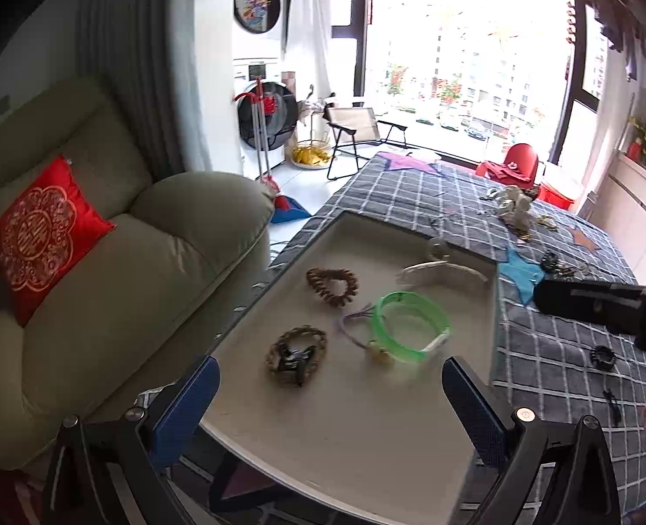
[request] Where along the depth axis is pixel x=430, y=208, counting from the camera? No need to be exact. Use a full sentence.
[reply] The distance between the lens and pixel x=430, y=208 is 43cm.
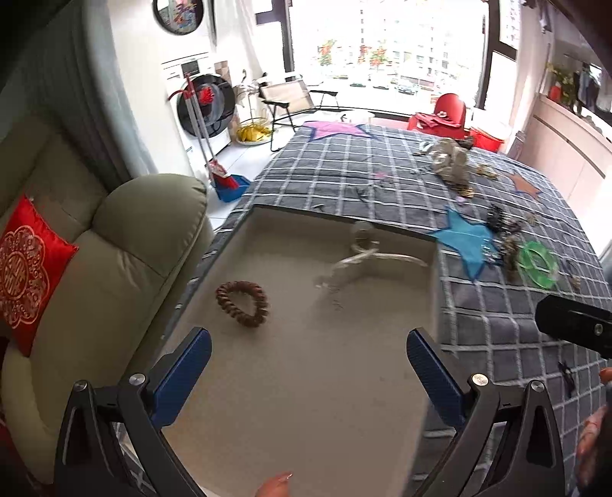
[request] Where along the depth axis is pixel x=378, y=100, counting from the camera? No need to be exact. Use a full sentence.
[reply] The distance between the lens and pixel x=378, y=100 is 170cm.
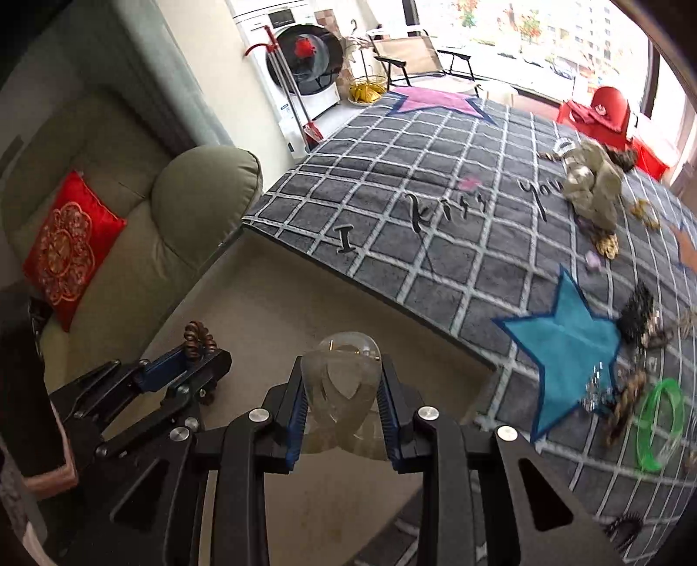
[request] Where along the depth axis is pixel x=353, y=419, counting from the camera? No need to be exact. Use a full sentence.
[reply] The distance between the lens and pixel x=353, y=419 is 10cm.
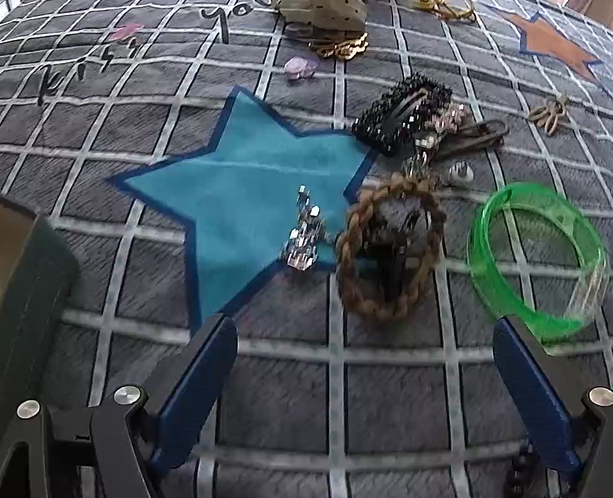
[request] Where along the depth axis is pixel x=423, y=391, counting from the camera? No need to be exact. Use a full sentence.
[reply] The distance between the lens and pixel x=423, y=391 is 13cm.
